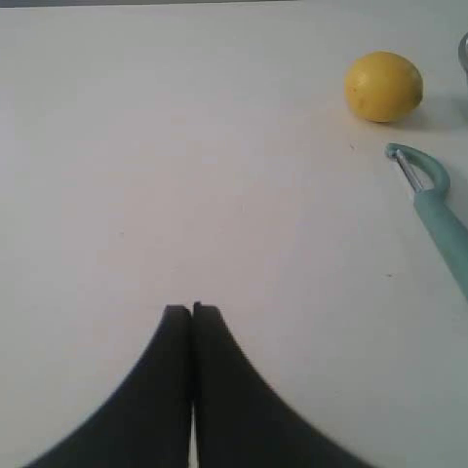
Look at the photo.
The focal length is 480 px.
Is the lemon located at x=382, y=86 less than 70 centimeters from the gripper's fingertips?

yes

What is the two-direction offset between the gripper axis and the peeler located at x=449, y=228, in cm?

16.4 centimeters right, then 4.4 centimeters down

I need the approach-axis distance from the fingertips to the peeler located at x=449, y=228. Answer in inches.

7.1 inches

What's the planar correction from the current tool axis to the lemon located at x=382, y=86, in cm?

15.8 centimeters right, then 3.0 centimeters up

